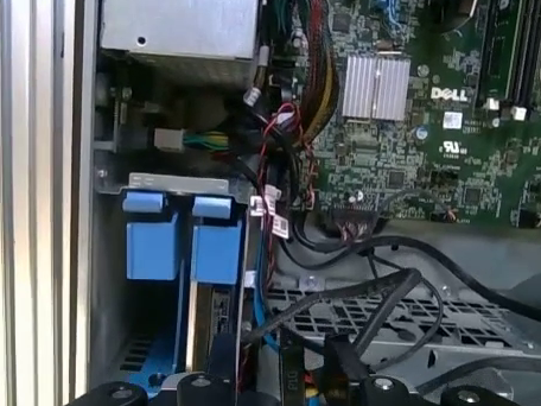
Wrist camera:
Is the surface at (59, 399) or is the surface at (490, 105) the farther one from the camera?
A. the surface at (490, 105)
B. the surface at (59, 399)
B

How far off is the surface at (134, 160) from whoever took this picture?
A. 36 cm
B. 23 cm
B

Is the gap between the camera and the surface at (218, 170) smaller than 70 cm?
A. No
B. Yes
B

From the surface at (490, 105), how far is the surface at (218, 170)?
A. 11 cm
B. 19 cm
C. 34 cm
B

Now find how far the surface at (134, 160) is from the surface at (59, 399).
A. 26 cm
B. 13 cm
A

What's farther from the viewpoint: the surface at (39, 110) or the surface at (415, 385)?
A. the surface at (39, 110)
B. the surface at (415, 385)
A

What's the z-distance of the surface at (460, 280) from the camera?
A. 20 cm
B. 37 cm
B

